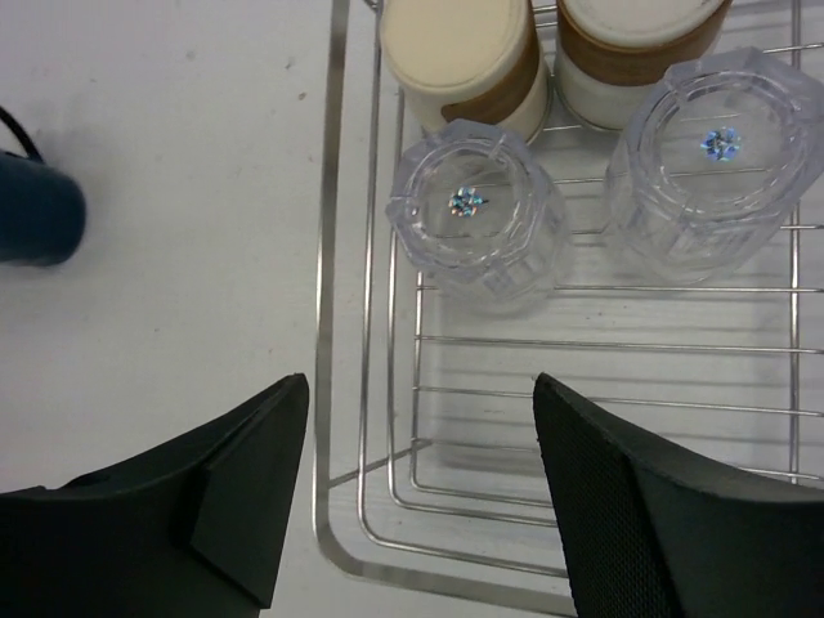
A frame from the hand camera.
Q1. Does the TCP fall short of the dish rack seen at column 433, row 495 after 90 mm along its heading?
A1. nope

Q2. Is the target, the navy mug, left or right of where the fingers are?
A2. left

Q3. How far do I need to slide sideways to line up with the dish rack (millimetres)?
A3. right: 8

Q4. Could you estimate how far the navy mug is from the camera (millimetres)?
A4. 372

